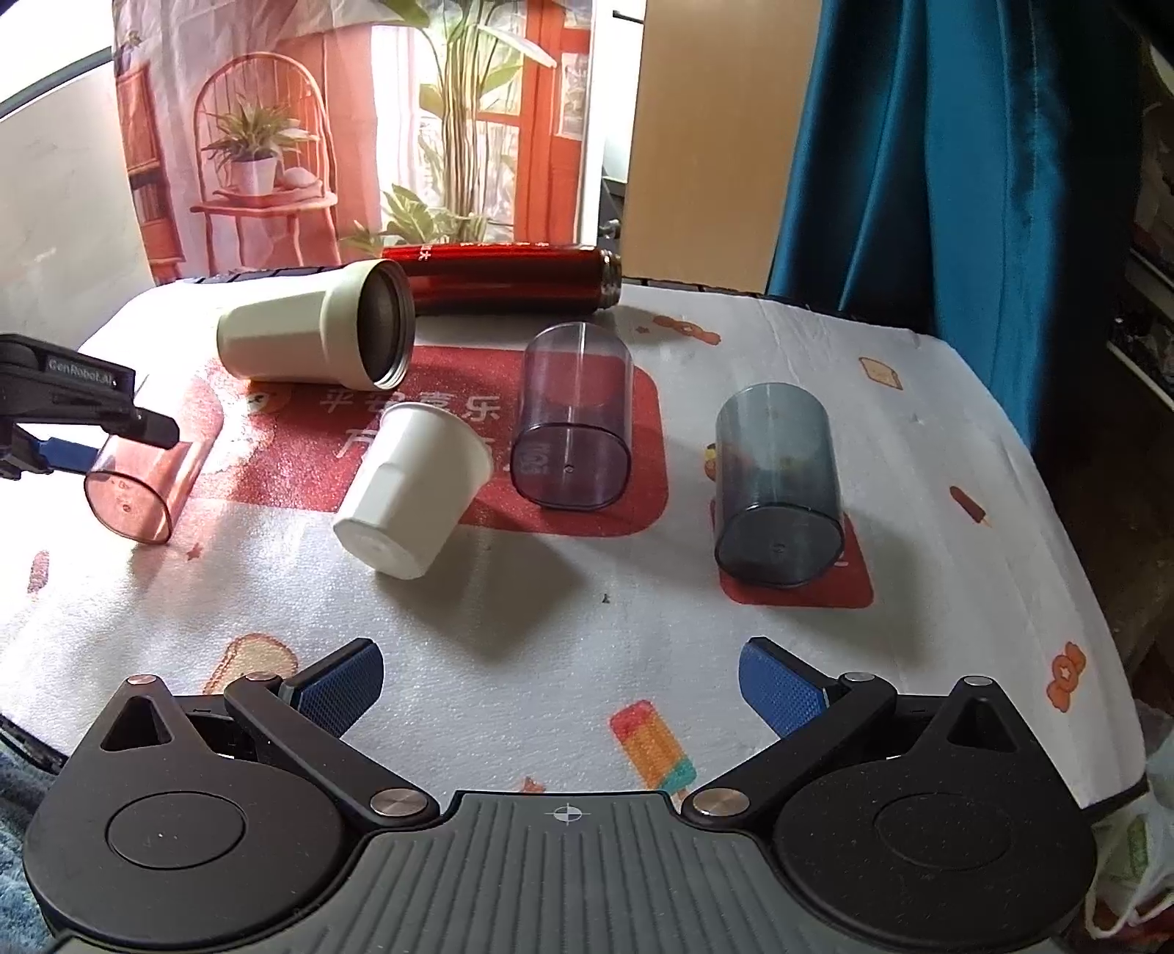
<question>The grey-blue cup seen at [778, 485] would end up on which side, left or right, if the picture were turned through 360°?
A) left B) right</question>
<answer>B)</answer>
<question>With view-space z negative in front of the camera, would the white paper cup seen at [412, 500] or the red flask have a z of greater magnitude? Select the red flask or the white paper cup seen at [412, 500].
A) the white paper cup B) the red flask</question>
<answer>B)</answer>
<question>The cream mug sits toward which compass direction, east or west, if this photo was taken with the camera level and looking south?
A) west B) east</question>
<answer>B)</answer>
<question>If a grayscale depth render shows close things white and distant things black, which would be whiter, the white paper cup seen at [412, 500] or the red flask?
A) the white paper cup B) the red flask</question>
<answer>A)</answer>
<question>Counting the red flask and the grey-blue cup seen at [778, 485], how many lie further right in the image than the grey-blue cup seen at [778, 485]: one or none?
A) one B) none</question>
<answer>B)</answer>
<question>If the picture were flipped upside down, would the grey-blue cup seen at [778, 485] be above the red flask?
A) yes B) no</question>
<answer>A)</answer>
